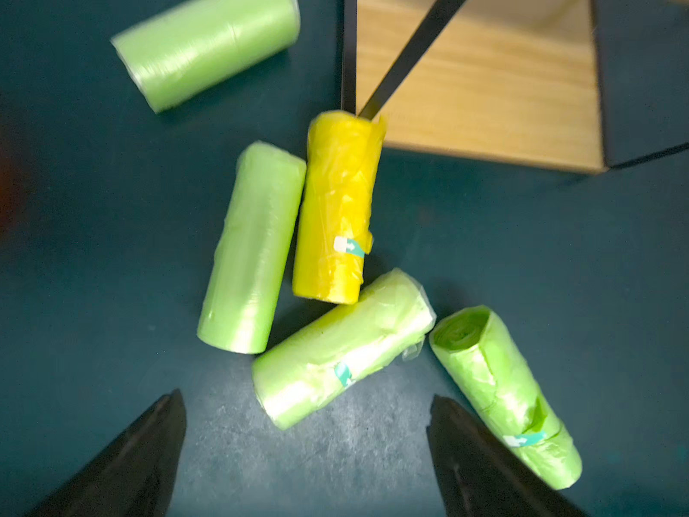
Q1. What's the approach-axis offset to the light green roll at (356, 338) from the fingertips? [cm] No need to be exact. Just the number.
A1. 10

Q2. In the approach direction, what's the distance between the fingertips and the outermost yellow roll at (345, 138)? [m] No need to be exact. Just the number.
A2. 0.16

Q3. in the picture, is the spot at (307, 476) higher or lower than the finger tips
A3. lower

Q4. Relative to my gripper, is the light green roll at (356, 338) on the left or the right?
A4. right

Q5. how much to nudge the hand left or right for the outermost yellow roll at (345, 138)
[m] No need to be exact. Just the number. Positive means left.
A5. -0.03

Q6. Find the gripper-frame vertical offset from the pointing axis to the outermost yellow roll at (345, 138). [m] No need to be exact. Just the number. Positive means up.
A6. 0.06

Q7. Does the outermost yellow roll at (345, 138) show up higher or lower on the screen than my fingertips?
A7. higher

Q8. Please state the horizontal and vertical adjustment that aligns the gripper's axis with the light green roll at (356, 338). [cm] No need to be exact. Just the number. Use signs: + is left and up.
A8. -3, -6

